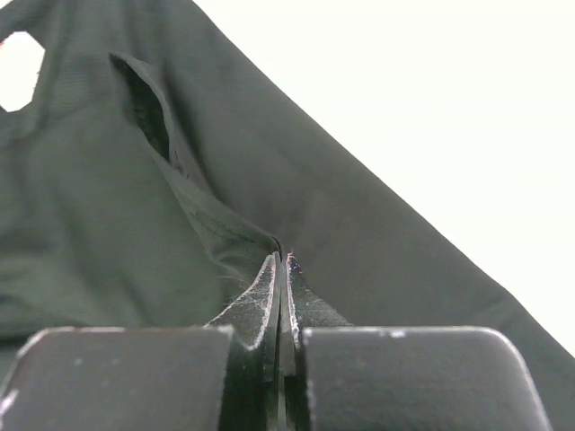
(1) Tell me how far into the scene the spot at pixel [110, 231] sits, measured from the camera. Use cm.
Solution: about 18.1 cm
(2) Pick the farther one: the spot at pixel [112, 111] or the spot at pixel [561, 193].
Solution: the spot at pixel [561, 193]
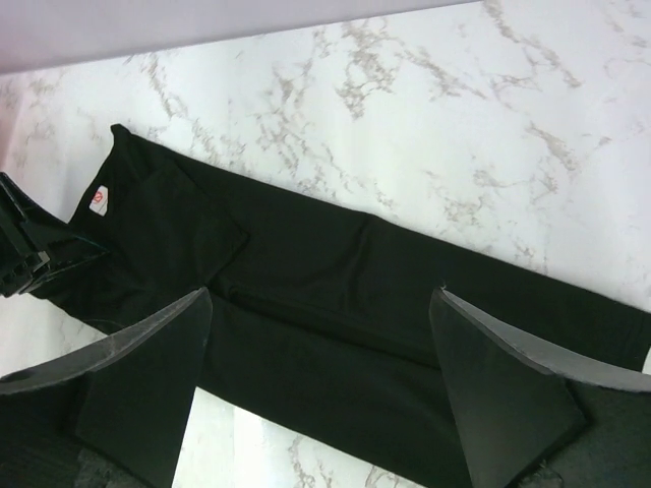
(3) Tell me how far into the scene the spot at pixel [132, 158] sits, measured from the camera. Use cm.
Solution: about 47.0 cm
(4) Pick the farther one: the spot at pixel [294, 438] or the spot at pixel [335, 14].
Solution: the spot at pixel [335, 14]
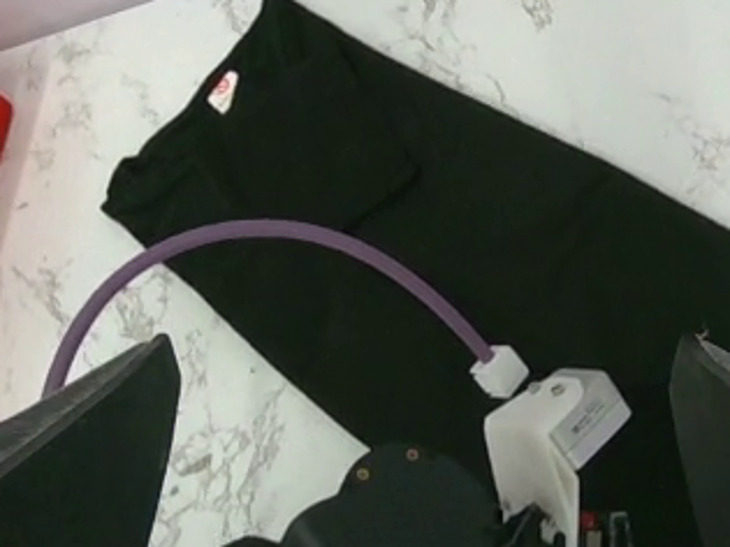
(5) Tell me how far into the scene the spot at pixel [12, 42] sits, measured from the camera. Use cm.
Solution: about 84.3 cm
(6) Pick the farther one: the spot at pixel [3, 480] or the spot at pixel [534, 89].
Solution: the spot at pixel [534, 89]
